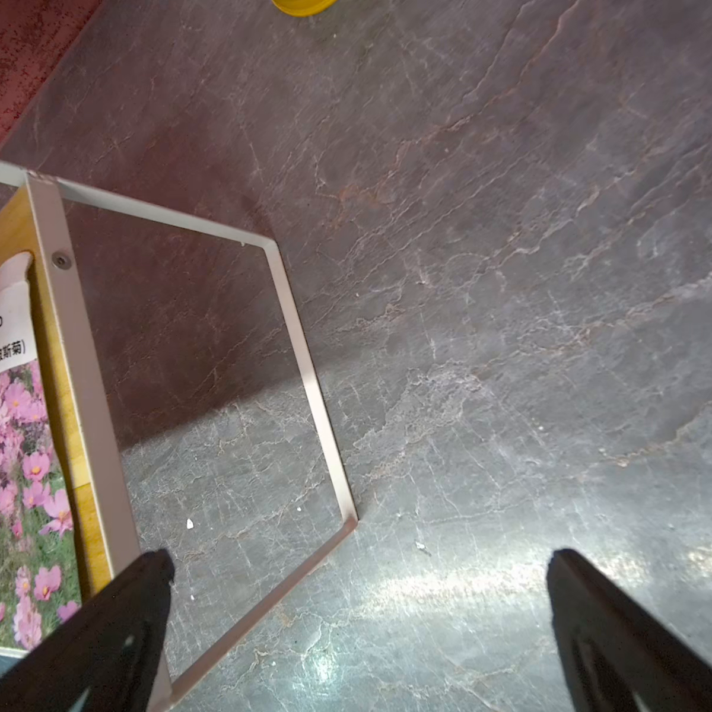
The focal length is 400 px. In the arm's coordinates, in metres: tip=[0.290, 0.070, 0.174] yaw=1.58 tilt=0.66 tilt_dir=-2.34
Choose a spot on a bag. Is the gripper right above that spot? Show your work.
Bag: pixel (0, 500)
Where the gripper would land: (489, 434)
Offset right in the picture ≈ -0.170 m
Offset up in the picture ≈ -0.013 m
Picture right, in the arm's axes = (cos(yaw), sin(yaw)) = (cos(1.58), sin(1.58)) = (-0.009, 1.000)
Picture up, in the arm's axes = (-sin(yaw), cos(yaw)) = (-1.000, -0.009)
Move = offset right × picture right + offset up × picture up = -0.170 × (-0.009, 1.000) + (-0.013) × (-1.000, -0.009) = (0.015, -0.170) m
Target = tip + move = (0.290, 0.070) + (0.015, -0.170) = (0.305, -0.100) m
Length of the move = √(0.015² + (-0.170)²) = 0.171 m
Lined up (within 0.02 m)? 0.171 ≥ 0.02, so no
